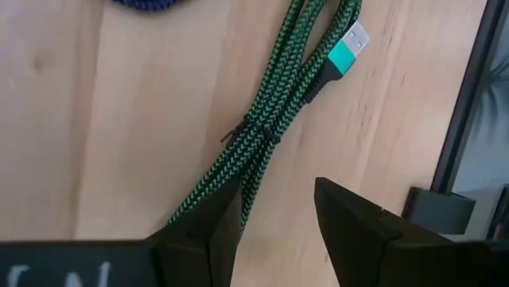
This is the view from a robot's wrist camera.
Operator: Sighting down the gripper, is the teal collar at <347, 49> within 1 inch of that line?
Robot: no
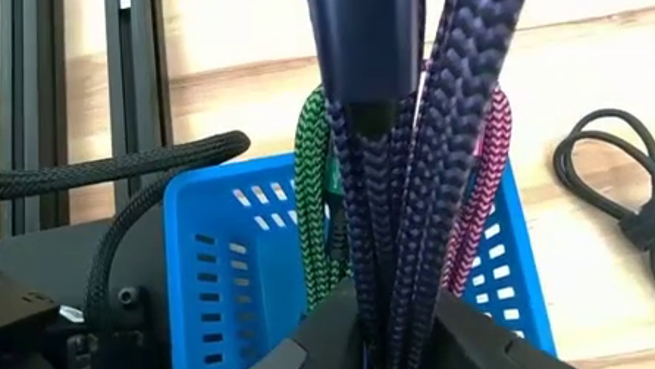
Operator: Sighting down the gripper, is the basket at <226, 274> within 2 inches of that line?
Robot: no
